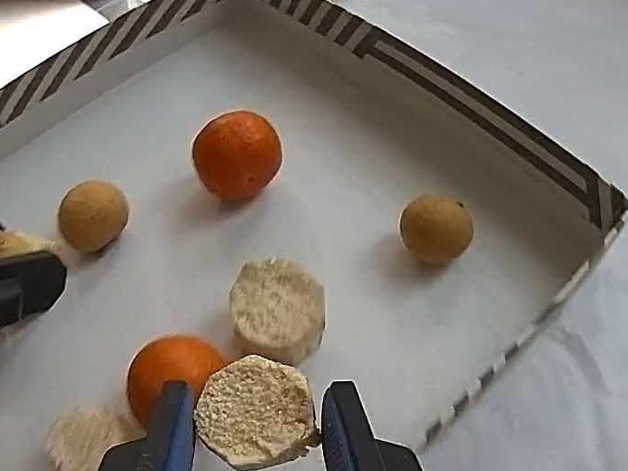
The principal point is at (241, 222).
> Estimate the camera-relative 3D coordinates of the pale cut chunk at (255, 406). Units: centimetres. Axes: x right, y down, z forward.
(0.2, 3.2, 11.6)
> Suppose the camera sits at the origin with axes x right, y down, z forward. Where, in centimetres, is the tan ball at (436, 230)?
(6.2, -0.9, 17.6)
